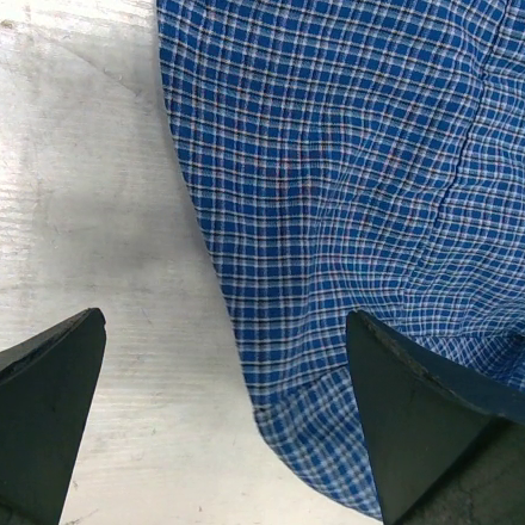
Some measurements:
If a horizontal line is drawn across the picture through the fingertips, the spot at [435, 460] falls below it.
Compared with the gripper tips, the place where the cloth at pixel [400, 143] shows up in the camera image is higher.
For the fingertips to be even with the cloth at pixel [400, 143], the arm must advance 3.1 inches.
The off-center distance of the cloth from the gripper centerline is 2.7 inches to the right.
